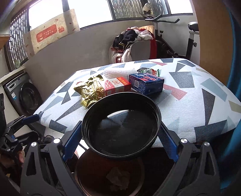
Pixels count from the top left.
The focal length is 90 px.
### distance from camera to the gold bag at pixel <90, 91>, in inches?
11.7 inches

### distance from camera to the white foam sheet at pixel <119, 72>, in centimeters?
34.0 centimeters

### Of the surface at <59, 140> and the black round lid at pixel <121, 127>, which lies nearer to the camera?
The surface at <59, 140>

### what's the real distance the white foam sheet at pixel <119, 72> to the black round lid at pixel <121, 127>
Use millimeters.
253 millimeters

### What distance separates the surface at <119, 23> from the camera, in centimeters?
112.9 centimeters

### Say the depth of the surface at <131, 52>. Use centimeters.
87.5 centimeters

